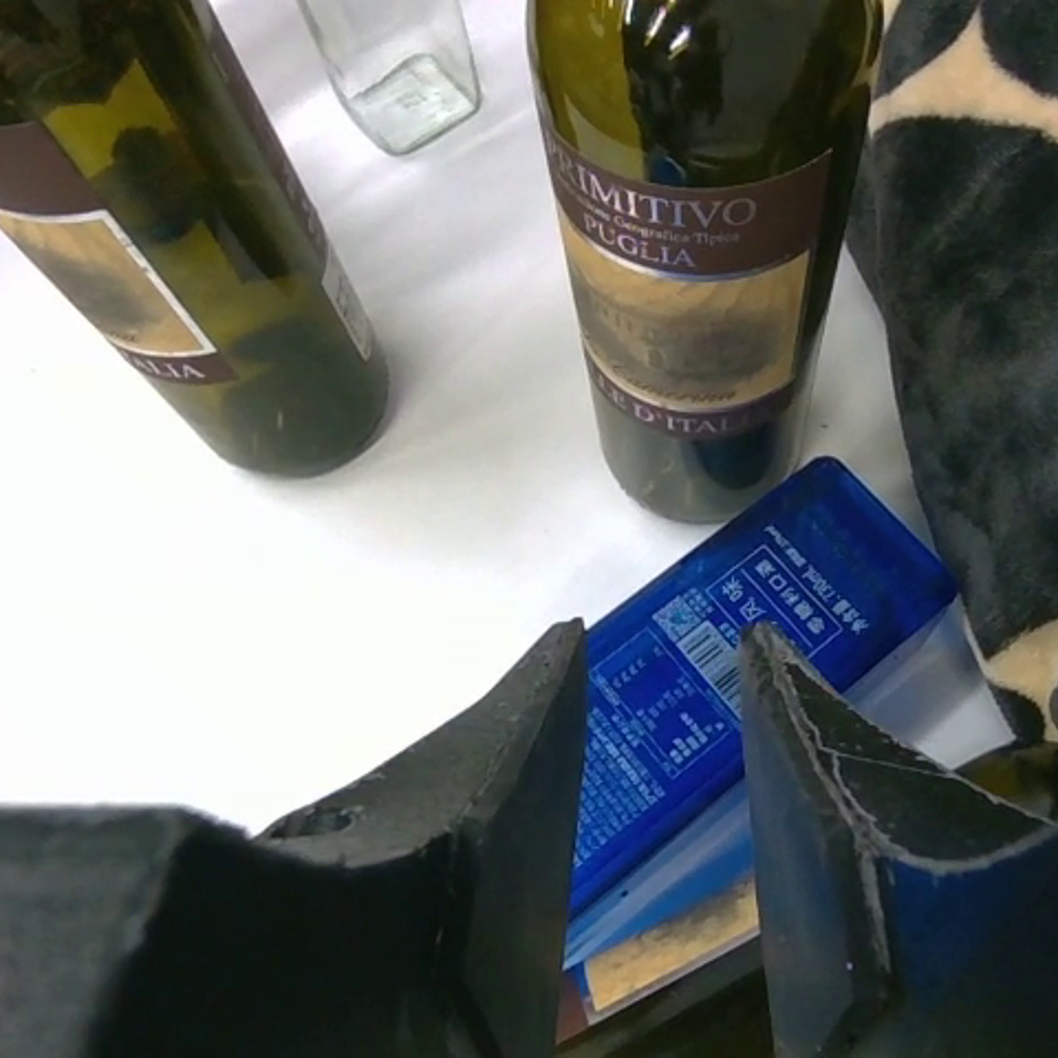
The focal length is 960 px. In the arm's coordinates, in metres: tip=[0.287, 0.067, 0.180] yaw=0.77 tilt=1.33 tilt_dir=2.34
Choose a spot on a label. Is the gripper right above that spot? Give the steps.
Label: at (686, 254)
Spot straight below the gripper: (667, 777)
Gap right in the image ≈ 0.005 m
Gap up in the image ≈ 0.096 m
Image right, in the arm's axes = (cos(yaw), sin(yaw)) = (cos(0.77), sin(0.77)) = (0.718, 0.696)
Image up, in the arm's axes = (-sin(yaw), cos(yaw)) = (-0.696, 0.718)
Move = gap right · image right + gap up · image up = 0.005 · (0.718, 0.696) + 0.096 · (-0.696, 0.718) = (-0.063, 0.072) m
Goal = tip + move = (0.287, 0.067) + (-0.063, 0.072) = (0.224, 0.139) m
Distance to move = √((-0.063)² + 0.072²) = 0.096 m
Lined up (within 0.02 m)? 0.096 ≥ 0.02, so no
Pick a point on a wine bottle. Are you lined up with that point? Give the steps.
Wine bottle: at (76, 104)
Spot straight below the gripper: (667, 777)
Gap right in the image ≈ -0.128 m
Gap up in the image ≈ 0.124 m
Image right, in the arm's axes = (cos(yaw), sin(yaw)) = (cos(0.77), sin(0.77)) = (0.718, 0.696)
Image up, in the arm's axes = (-sin(yaw), cos(yaw)) = (-0.696, 0.718)
Move = gap right · image right + gap up · image up = -0.128 · (0.718, 0.696) + 0.124 · (-0.696, 0.718) = (-0.178, 0.000) m
Goal = tip + move = (0.287, 0.067) + (-0.178, 0.000) = (0.109, 0.067) m
Distance to move = √((-0.178)² + 0.000²) = 0.178 m
Lined up (within 0.02 m)? 0.178 ≥ 0.02, so no
